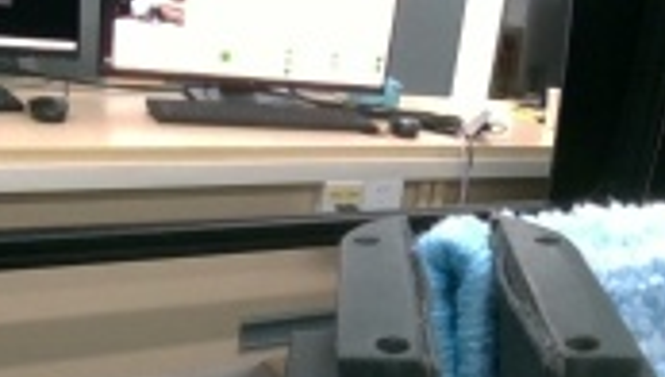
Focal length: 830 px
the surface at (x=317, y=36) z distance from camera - 1.73 metres
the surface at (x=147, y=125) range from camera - 1.45 metres
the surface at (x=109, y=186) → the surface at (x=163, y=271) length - 0.20 metres
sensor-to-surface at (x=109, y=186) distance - 1.25 metres
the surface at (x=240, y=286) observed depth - 1.47 metres
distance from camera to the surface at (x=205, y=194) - 1.35 metres
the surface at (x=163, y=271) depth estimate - 1.39 metres
